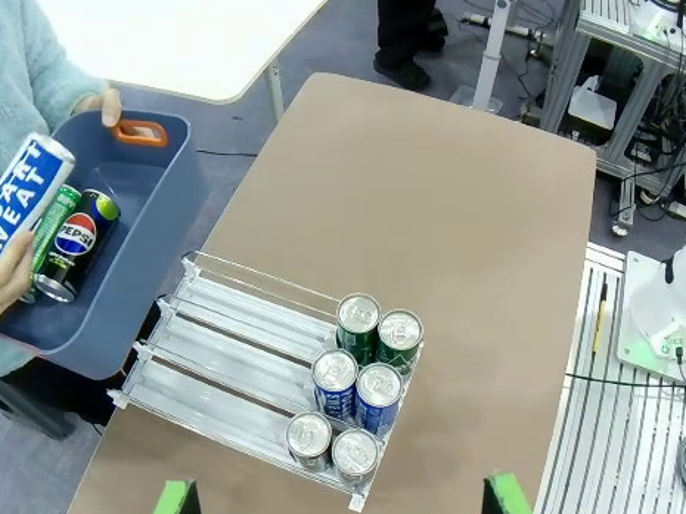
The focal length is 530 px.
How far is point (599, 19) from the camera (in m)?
1.374
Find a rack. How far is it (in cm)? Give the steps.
Location: (220, 369)
Opposite edges: (236, 449), (307, 288)
Span in pixels = √((307 − 236)² + (449 − 288)²) = 176 px
Real span ≈ 25.9 cm
Depth = focal length × real span / span in pixels = 530 × 25.9 / 176 = 78.0 cm
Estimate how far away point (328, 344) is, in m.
0.747
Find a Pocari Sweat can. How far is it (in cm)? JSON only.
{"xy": [40, 169], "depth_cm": 43.8}
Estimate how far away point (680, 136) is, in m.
1.727
